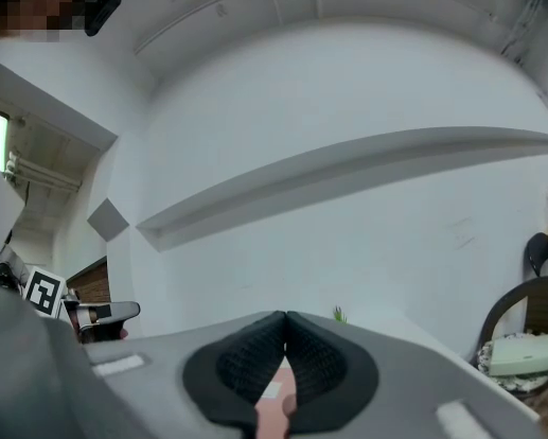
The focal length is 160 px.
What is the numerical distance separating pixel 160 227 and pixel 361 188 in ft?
3.905

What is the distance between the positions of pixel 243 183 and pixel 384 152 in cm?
69.4

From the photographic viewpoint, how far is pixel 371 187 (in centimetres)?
64.6

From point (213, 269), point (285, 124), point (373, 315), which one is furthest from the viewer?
point (213, 269)

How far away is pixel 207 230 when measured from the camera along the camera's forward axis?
836mm

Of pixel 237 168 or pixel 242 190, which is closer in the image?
pixel 237 168

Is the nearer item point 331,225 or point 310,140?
point 310,140

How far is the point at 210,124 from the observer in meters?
0.786

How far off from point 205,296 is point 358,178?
0.960 meters

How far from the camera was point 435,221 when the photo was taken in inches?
20.61

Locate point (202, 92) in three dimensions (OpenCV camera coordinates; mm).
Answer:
(-495, -873, 913)

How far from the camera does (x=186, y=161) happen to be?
77.0cm

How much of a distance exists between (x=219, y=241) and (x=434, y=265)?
1020 millimetres

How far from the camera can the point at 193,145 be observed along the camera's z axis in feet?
2.568

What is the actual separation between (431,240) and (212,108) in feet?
4.324

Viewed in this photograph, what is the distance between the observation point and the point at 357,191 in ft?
2.164

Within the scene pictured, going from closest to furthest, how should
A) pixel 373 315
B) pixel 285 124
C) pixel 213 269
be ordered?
pixel 373 315, pixel 285 124, pixel 213 269

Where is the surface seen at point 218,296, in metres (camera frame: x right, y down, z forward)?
(-0.282, 0.381, 0.733)

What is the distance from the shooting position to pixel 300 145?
0.603 m

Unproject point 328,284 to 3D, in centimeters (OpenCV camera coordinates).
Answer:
(22.3, 26.9, 60.6)

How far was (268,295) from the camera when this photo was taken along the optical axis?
0.666 metres

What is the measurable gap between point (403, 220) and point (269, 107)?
0.803 meters

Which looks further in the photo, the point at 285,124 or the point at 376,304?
the point at 285,124
